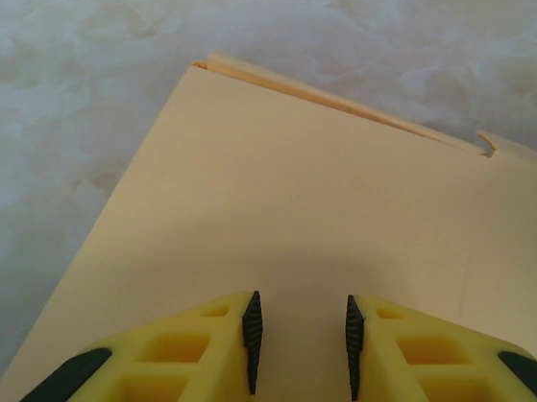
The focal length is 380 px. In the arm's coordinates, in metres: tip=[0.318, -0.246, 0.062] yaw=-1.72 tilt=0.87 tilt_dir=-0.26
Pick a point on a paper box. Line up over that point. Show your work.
Paper box: at (336, 210)
Spot straight below the gripper: (301, 313)
Error right in the picture: about 0.009 m
Error up in the picture: about 0.028 m
Picture right, in the arm's axes = (cos(yaw), sin(yaw)) = (cos(-1.72), sin(-1.72)) = (-0.149, -0.989)
Picture up, in the arm's axes = (-sin(yaw), cos(yaw)) = (0.989, -0.149)
Move = error right * picture right + error up * picture up = 0.009 * (-0.149, -0.989) + 0.028 * (0.989, -0.149) = (0.026, -0.013) m
New position = tip + move = (0.318, -0.246) + (0.026, -0.013) = (0.344, -0.259) m
Length of the move = sqrt(0.026^2 + (-0.013)^2) = 0.029 m
Lined up already (within 0.02 m)? 0.029 >= 0.02, so no
